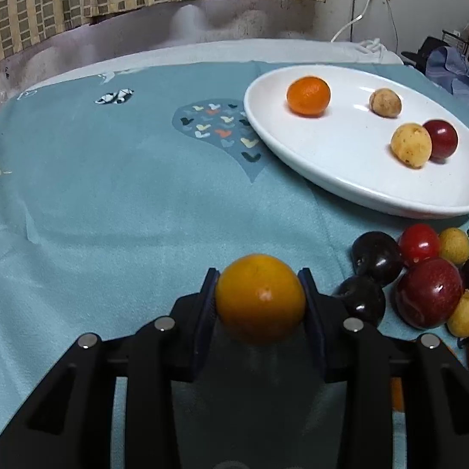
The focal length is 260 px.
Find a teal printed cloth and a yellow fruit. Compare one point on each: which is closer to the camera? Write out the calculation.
Teal printed cloth: at (92, 205), depth ≈ 16.5 cm
Yellow fruit: at (258, 294), depth ≈ 9.3 cm
Comparison: 9.3 < 16.5
Closer: yellow fruit
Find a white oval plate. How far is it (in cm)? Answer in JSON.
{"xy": [342, 151], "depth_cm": 21.2}
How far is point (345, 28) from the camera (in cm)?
86.9
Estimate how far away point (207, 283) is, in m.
0.103
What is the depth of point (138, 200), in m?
0.170
